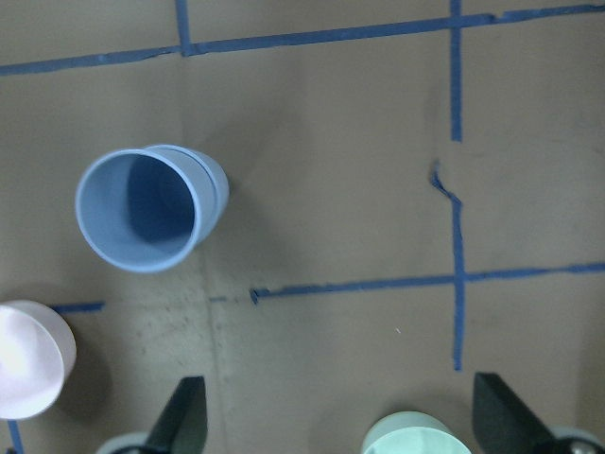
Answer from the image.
Question: Compute the distance along the gripper's forward axis from the finger tips to the cup located at (36, 338). (in millimeters)
Answer: 285

Question: To center the gripper on the cup located at (36, 338), go left or right?
Answer: left

